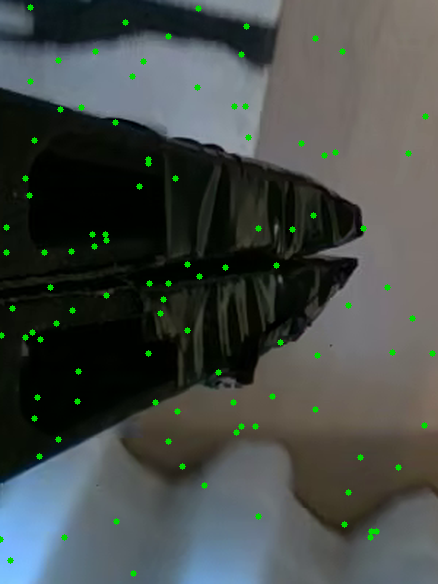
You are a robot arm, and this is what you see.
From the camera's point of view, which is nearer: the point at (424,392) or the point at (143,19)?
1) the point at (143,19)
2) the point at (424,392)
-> 1
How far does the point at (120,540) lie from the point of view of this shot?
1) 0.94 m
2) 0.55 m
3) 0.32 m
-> 1
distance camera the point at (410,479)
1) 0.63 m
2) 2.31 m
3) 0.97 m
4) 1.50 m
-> 3
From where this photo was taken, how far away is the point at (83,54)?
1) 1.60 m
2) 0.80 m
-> 2
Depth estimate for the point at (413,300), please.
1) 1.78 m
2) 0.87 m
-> 2
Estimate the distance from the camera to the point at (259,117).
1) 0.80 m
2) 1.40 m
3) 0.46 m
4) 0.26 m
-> 1
